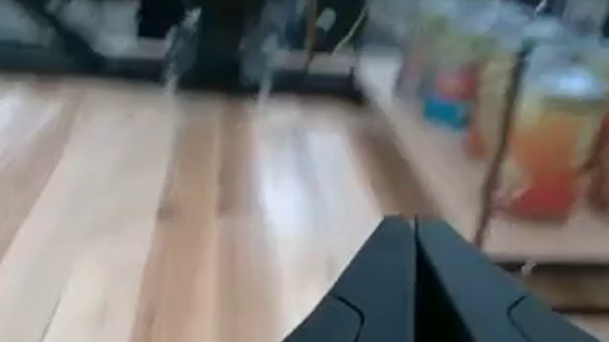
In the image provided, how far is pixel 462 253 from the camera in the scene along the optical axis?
0.09 metres

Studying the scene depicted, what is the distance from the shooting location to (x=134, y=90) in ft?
2.28

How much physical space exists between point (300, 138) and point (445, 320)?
1.813 ft

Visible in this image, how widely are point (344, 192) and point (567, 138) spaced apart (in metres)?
0.20

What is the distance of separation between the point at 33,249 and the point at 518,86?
12.53 inches

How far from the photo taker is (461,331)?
6.8 cm

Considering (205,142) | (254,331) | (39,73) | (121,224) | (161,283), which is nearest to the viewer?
(254,331)

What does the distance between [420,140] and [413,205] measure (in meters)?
0.06

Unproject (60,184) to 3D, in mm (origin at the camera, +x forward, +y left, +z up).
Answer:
(492, 187, -10)

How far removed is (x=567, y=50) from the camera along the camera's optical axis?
488mm

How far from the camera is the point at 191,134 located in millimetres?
605

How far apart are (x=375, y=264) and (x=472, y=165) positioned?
44.1 cm

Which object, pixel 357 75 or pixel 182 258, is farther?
pixel 357 75

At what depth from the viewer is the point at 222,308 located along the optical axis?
0.38 meters

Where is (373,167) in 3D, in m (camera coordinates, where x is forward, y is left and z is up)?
(0.583, -0.066, 0.004)

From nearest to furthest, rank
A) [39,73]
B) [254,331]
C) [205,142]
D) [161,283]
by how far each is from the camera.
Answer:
[254,331], [161,283], [205,142], [39,73]

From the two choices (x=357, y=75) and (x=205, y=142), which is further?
(x=357, y=75)

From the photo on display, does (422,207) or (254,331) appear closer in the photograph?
(254,331)

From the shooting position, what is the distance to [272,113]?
0.68m

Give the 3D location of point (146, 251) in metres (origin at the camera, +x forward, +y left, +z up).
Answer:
(0.425, 0.105, -0.053)

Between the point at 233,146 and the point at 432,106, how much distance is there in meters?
0.20

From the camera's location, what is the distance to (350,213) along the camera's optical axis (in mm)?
500

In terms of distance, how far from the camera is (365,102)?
74.2cm
